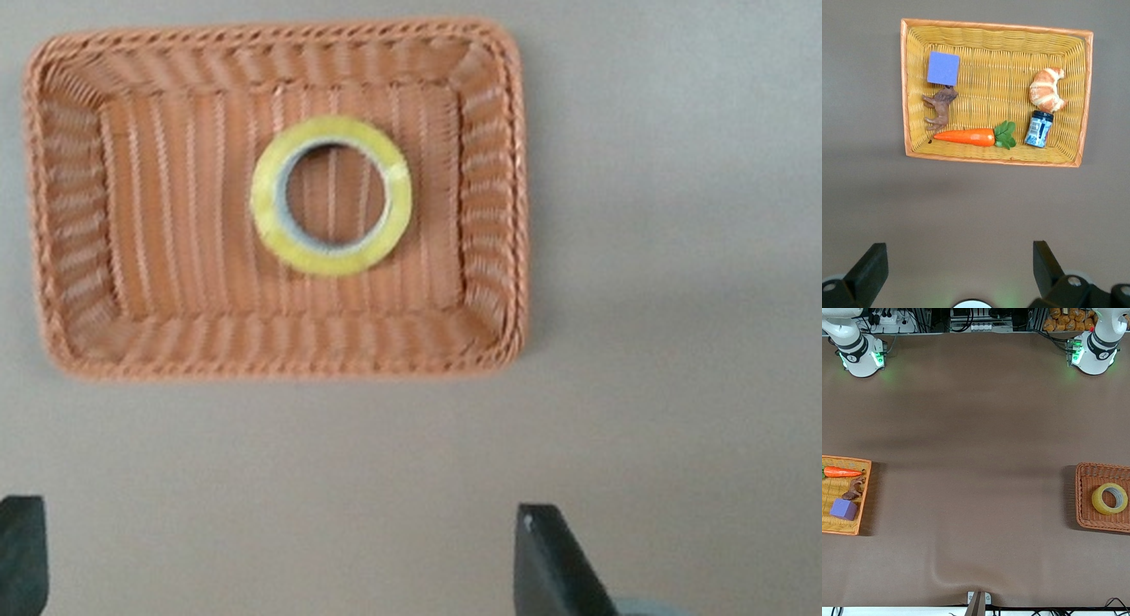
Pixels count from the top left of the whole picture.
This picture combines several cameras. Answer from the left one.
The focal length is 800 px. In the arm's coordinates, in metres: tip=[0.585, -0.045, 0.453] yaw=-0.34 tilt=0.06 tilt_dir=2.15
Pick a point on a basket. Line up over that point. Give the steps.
Basket: pixel (276, 364)
Where the gripper would land: (350, 298)
Offset right in the image ~ -0.051 m
Offset up in the image ~ -0.040 m
Image right, in the arm's axes = (cos(yaw), sin(yaw)) = (cos(-0.34), sin(-0.34)) = (0.943, -0.333)
Image up, in the arm's axes = (-sin(yaw), cos(yaw)) = (0.333, 0.943)
Move = offset right * image right + offset up * image up = -0.051 * (0.943, -0.333) + (-0.040) * (0.333, 0.943) = (-0.061, -0.021) m
Goal = tip + move = (0.585, -0.045) + (-0.061, -0.021) = (0.524, -0.066) m
Length of the move = sqrt((-0.061)**2 + (-0.021)**2) = 0.065 m
Lined up before the move (within 0.02 m)? 0.065 >= 0.02, so no
